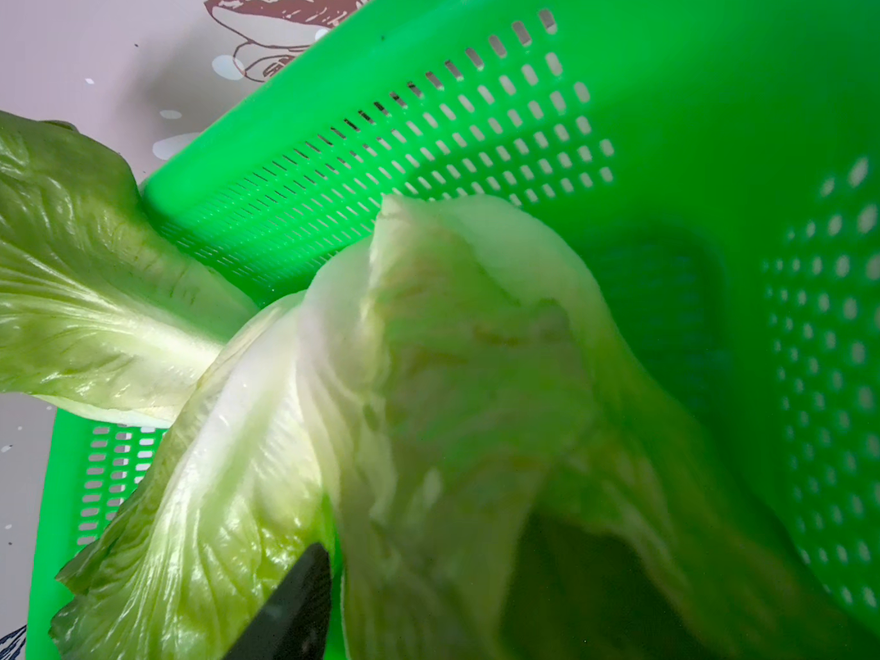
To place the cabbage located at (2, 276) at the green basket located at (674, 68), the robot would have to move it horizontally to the right in the image.
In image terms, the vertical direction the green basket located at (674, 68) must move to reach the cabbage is down.
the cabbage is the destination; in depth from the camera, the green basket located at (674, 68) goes farther
